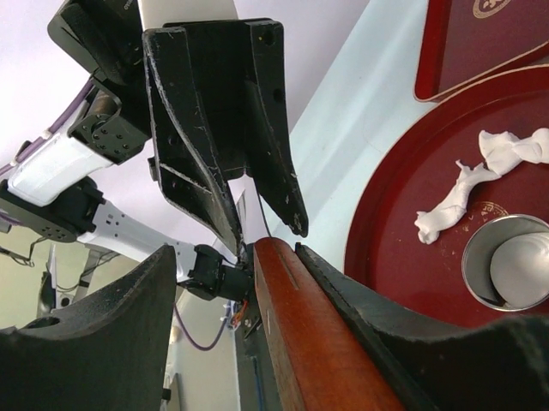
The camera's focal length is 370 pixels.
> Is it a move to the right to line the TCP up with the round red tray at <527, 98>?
Yes
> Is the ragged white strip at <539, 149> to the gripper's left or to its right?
Looks like right.
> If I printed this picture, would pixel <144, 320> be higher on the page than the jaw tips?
No.
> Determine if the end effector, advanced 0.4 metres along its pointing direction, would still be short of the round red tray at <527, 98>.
No
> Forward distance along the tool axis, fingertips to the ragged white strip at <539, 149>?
That'd be 0.138 metres.
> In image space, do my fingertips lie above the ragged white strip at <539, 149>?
No.
